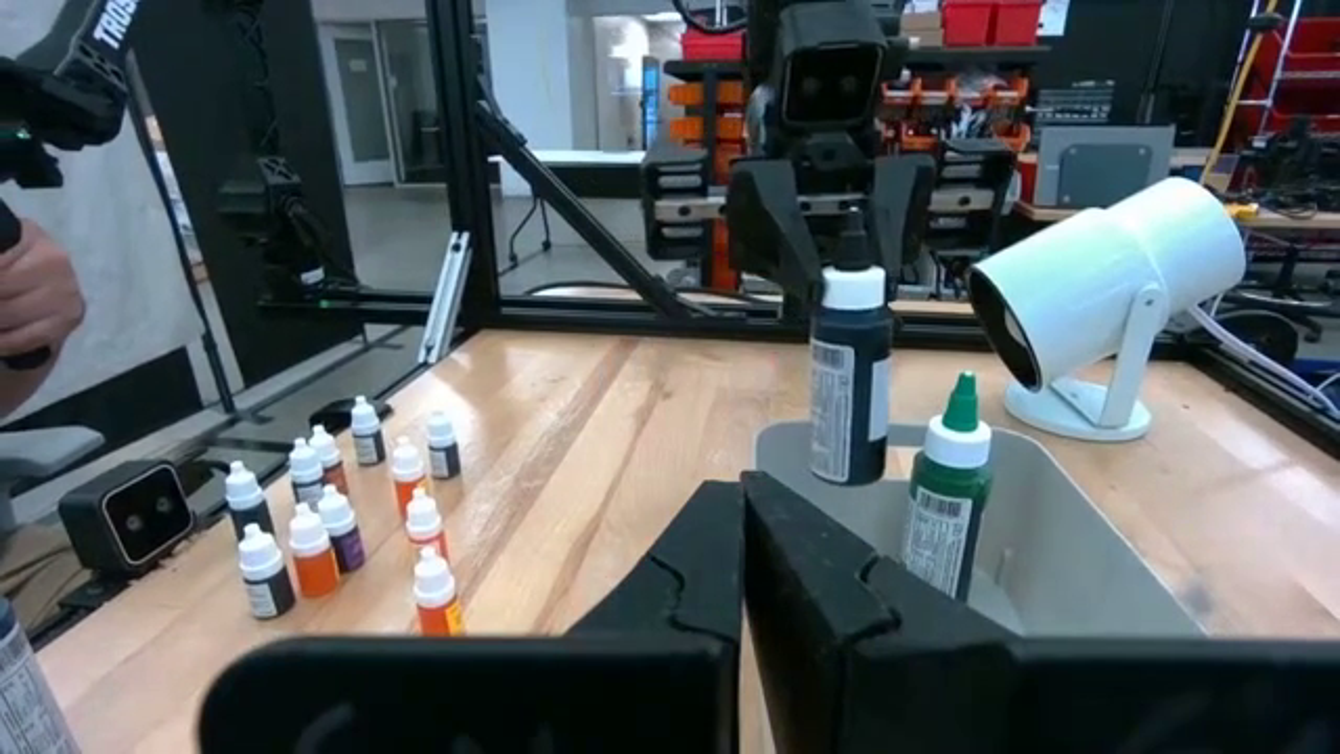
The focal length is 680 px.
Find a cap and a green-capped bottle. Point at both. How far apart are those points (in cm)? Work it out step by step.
Cap: pixel (243, 495), depth ≈ 37.9 cm
Green-capped bottle: pixel (951, 472), depth ≈ 29.8 cm
Difference across the image ≈ 36.5 cm
Depth difference = 37.9 - 29.8 = 8.1 cm
Straight-line distance = sqrt(difference across the image^2 + depth difference^2) = sqrt(36.5^2 + 8.1^2) = 37.4 cm
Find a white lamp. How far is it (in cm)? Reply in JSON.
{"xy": [1077, 294], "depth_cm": 46.4}
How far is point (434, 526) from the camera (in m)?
0.36
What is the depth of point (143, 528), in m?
0.36
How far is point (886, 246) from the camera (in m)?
0.30
